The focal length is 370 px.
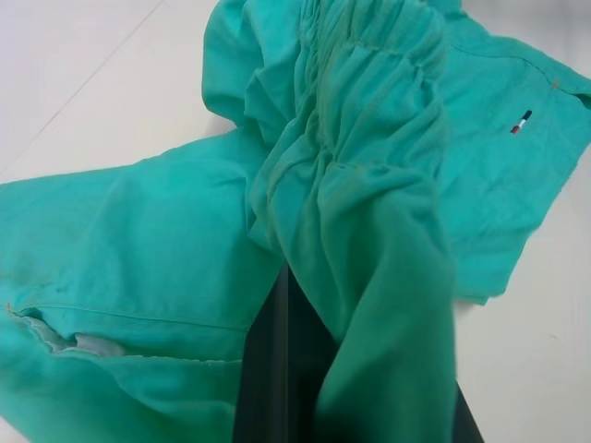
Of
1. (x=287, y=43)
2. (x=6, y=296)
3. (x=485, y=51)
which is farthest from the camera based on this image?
(x=485, y=51)

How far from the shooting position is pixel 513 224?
0.184m

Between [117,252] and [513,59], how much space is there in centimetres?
25.7

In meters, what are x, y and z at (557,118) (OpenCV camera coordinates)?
(0.157, -0.063, 0.216)

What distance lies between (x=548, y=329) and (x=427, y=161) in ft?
0.583

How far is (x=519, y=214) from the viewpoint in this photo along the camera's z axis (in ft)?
0.613

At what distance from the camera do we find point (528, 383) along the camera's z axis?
18.2cm

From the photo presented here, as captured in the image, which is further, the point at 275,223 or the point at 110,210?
the point at 110,210

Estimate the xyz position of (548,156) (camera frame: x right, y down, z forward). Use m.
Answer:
(0.143, -0.038, 0.205)

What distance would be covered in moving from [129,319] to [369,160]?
0.104 metres

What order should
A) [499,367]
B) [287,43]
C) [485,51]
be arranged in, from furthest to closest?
1. [485,51]
2. [499,367]
3. [287,43]

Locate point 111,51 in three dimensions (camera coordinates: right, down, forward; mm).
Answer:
(-147, -136, 284)

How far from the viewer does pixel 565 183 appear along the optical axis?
227 mm

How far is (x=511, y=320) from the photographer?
194 millimetres

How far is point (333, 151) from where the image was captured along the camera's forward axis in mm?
76

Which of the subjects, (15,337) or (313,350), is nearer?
(313,350)

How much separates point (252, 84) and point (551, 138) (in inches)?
7.19

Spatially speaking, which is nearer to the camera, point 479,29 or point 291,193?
point 291,193

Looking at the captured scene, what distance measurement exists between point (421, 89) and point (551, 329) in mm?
182

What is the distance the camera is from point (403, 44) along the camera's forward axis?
7.8 centimetres

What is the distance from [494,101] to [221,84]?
16.4 centimetres

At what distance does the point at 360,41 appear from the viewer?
81 mm

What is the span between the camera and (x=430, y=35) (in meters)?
0.078
